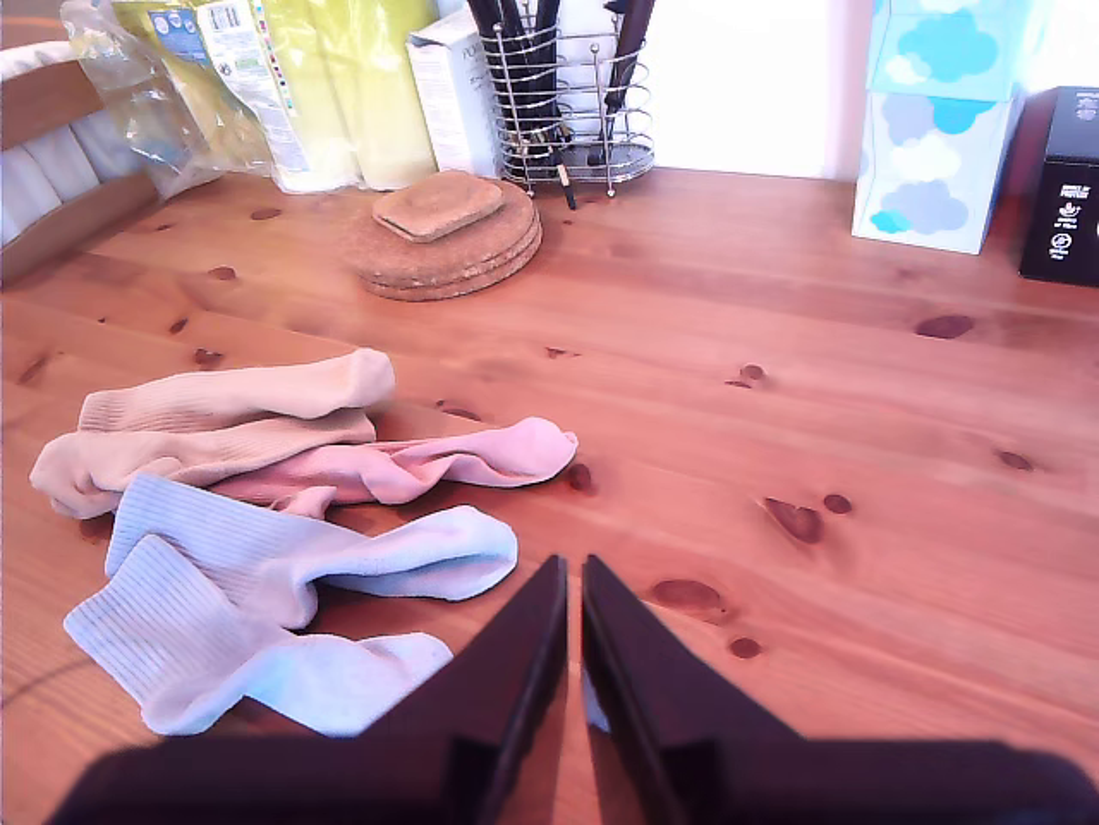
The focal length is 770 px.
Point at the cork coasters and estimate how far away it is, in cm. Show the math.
Pixel: (445, 239)
Endpoints: (357, 275), (531, 201)
Apparent size = sqrt((531 - 357)**2 + (275 - 201)**2) = 189 px
Real size ~ 17.2 cm
Depth = focal length * real size / apparent size = 770 * 17.2 / 189 = 70.1 cm
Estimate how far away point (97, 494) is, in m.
0.493
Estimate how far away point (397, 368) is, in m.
0.597
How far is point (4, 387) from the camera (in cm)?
65.3
